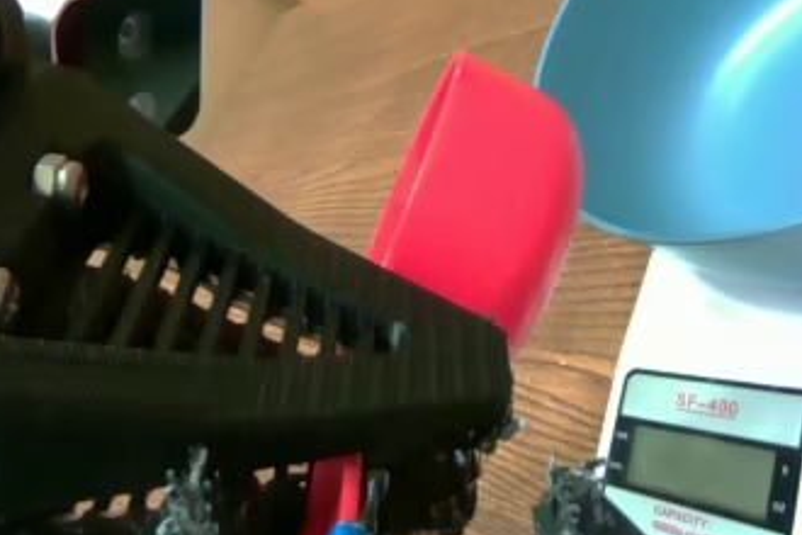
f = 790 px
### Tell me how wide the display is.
About 1.9 cm.

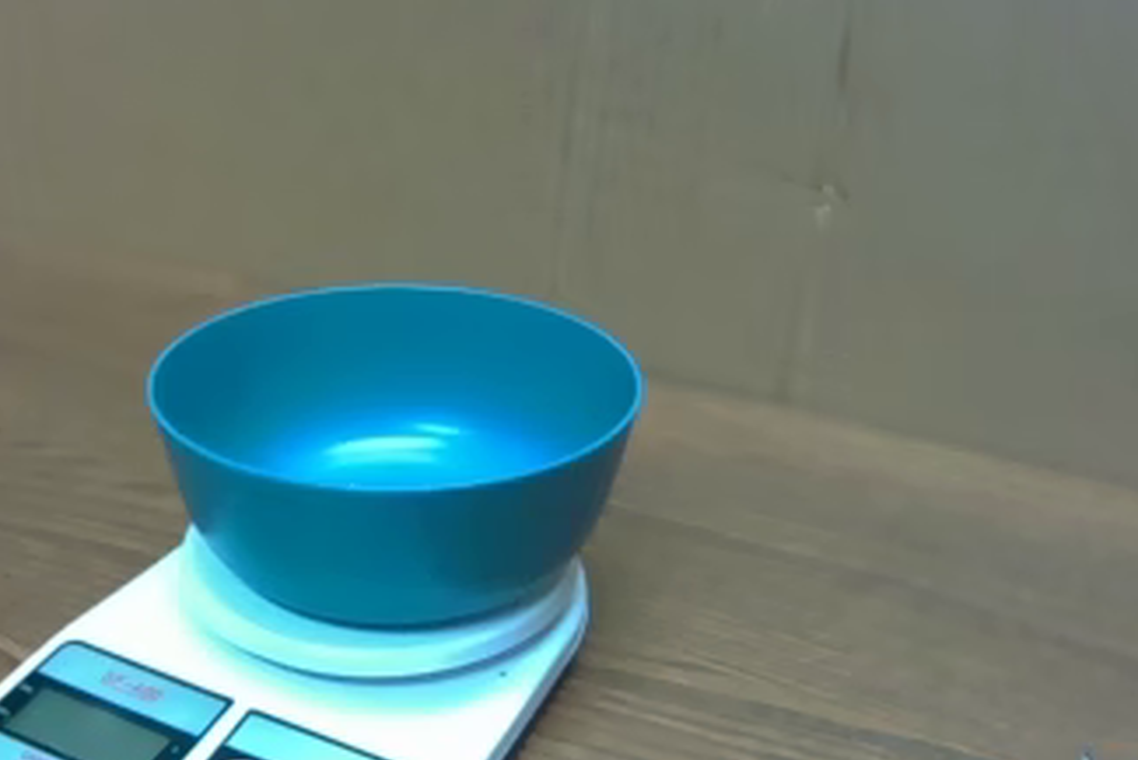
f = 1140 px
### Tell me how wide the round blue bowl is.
About 13.8 cm.

